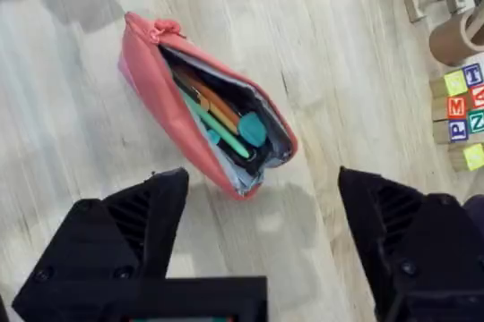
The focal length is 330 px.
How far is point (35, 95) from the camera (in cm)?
36.9
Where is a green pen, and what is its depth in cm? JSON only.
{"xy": [225, 132], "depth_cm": 37.3}
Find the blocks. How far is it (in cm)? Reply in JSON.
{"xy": [469, 116], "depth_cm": 44.4}
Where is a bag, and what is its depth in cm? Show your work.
Location: (151, 89)
Endpoints: (126, 25), (269, 168)
Size in the image = sqrt((269 - 126)^2 + (168 - 25)^2) = 202 px
Real size: about 20.9 cm
Depth = focal length * real size / size in the image = 330 * 20.9 / 202 = 34.1 cm
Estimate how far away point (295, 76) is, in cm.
42.8
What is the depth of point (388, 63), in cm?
45.5
